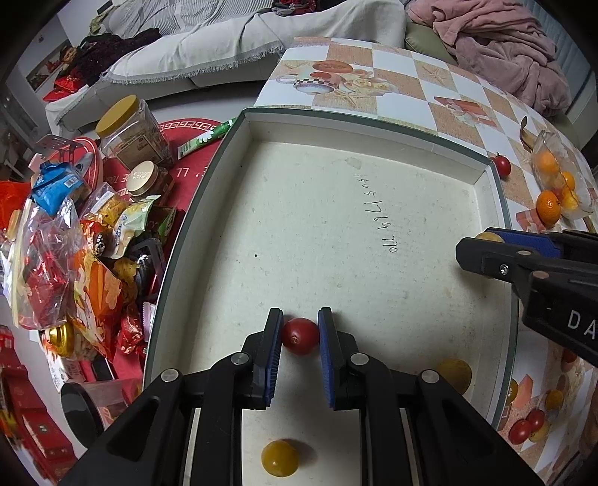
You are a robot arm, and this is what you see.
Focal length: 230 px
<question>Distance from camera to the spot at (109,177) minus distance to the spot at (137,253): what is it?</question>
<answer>~17.4 centimetres</answer>
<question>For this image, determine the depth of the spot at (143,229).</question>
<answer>~28.9 centimetres</answer>
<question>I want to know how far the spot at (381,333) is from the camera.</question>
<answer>~12.5 centimetres</answer>
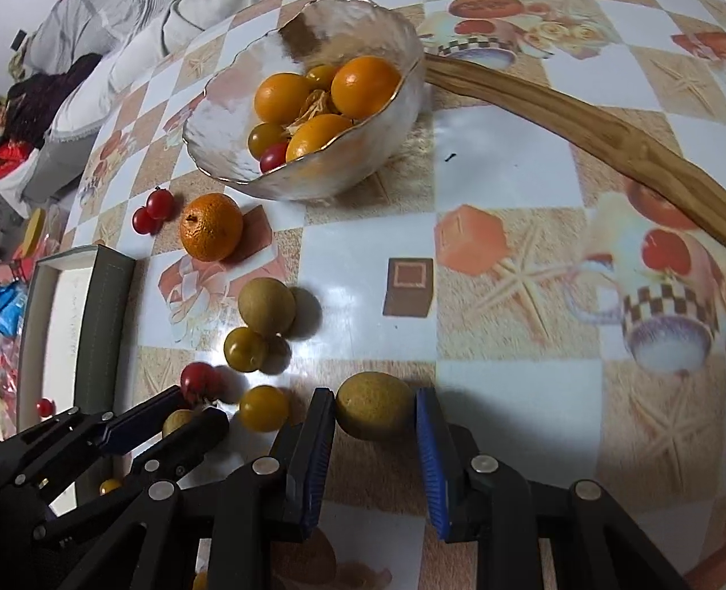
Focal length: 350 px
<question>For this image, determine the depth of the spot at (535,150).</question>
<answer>~13.8 centimetres</answer>
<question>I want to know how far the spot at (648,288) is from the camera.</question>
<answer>~10.7 centimetres</answer>
